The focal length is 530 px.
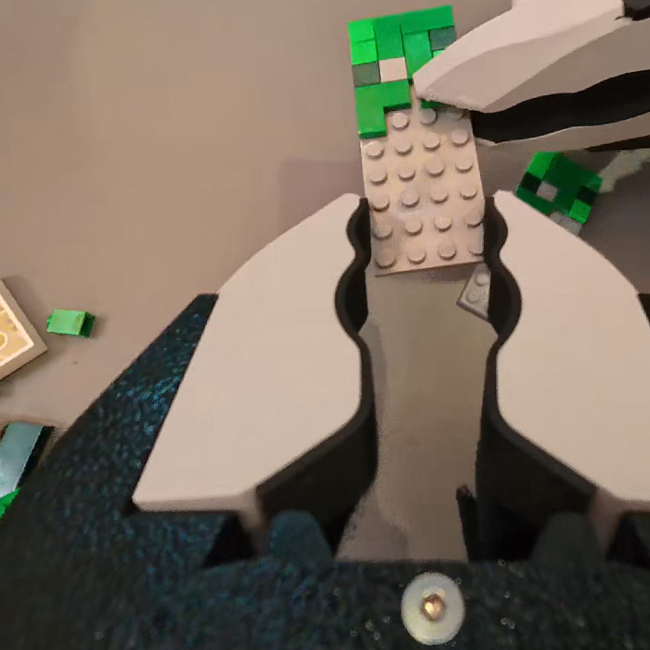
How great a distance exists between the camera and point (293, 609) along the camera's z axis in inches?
2.20

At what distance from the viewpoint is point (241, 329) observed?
9.2 cm

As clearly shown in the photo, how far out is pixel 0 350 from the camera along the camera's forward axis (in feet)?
0.641

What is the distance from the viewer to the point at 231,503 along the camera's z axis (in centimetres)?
7.0

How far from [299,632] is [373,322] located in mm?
155

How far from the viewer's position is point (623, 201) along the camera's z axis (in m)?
0.211

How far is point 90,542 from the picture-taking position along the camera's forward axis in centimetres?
6.9

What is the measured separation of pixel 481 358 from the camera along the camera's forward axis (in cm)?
20.2

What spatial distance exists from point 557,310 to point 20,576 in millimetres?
77

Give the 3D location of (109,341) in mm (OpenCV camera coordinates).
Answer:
(-70, 2, 205)

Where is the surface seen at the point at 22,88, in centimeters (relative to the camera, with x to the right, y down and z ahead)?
(-11.4, -9.5, 22.1)

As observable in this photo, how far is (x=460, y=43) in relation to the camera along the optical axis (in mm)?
123
